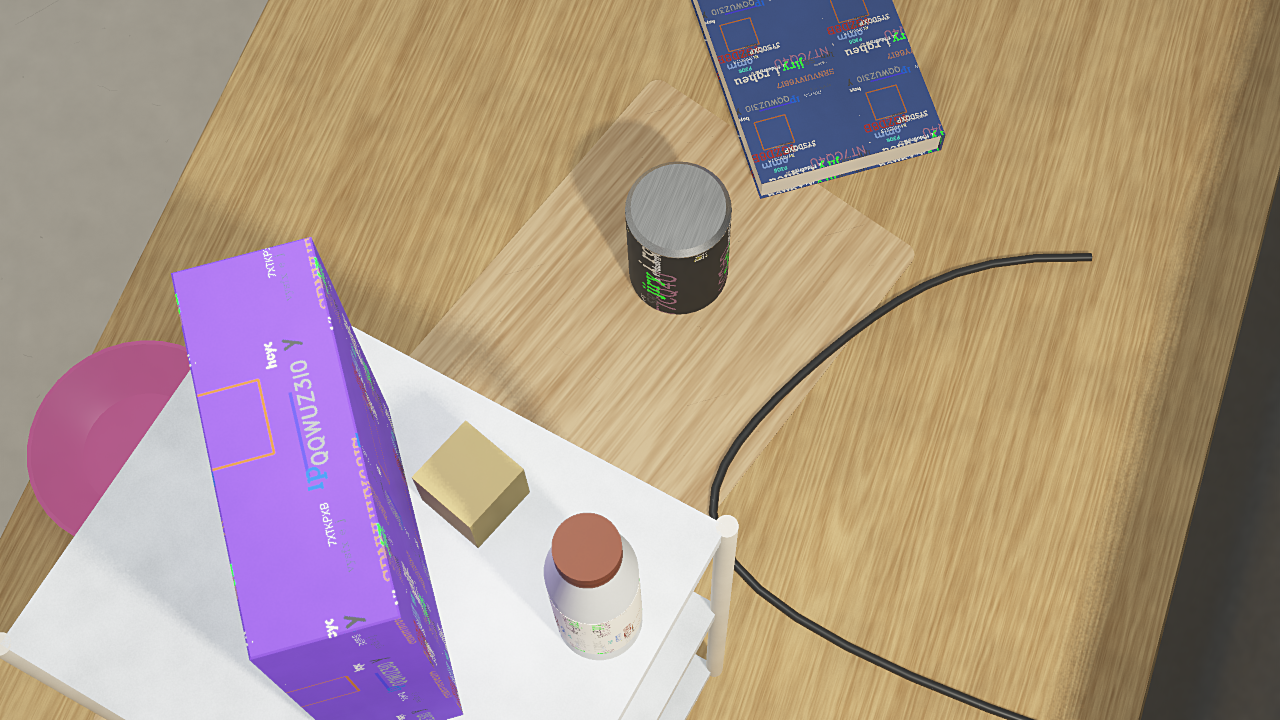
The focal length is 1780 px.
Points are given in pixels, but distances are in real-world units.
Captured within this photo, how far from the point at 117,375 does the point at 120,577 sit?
440 millimetres

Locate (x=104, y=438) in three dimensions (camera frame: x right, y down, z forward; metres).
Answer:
(-0.388, 0.057, 1.292)

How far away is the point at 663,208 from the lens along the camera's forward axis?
48.44 inches

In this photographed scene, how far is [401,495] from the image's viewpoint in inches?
33.06

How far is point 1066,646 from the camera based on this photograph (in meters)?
1.226

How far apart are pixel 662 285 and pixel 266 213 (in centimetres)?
31.9

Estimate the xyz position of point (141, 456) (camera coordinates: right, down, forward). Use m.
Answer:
(-0.255, 0.049, 0.912)

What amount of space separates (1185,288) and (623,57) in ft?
1.521

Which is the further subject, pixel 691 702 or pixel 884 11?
pixel 884 11

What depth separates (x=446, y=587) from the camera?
884mm

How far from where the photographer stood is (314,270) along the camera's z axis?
0.718 metres

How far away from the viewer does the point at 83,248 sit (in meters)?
2.235

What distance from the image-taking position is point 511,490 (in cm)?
87.1

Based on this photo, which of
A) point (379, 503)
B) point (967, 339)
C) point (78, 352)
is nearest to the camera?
point (379, 503)

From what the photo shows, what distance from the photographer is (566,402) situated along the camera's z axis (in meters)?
1.298

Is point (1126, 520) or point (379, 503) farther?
point (1126, 520)

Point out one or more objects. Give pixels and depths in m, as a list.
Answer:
- cube [471,483]: 0.862 m

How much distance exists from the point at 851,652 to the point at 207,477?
503 millimetres
